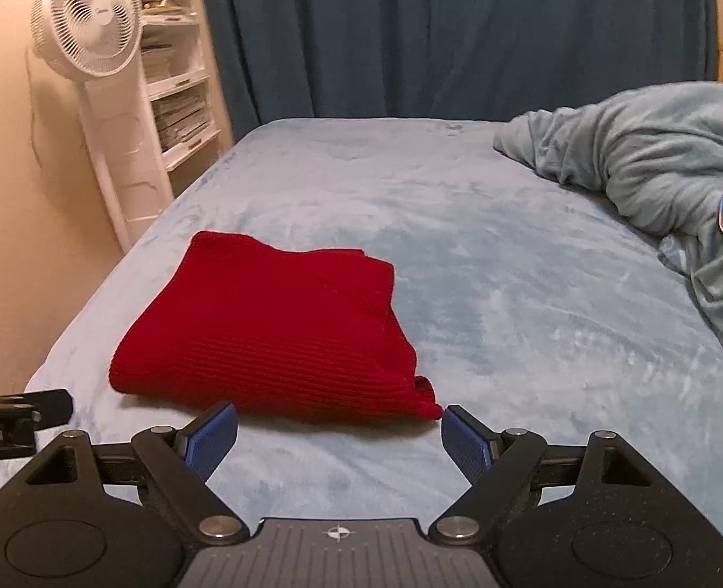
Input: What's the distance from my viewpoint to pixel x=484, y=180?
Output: 34.4in.
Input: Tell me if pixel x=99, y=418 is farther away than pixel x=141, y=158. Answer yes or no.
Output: No.
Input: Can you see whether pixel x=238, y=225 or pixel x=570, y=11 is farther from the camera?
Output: Pixel x=570, y=11.
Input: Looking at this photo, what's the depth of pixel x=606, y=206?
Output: 30.3in.
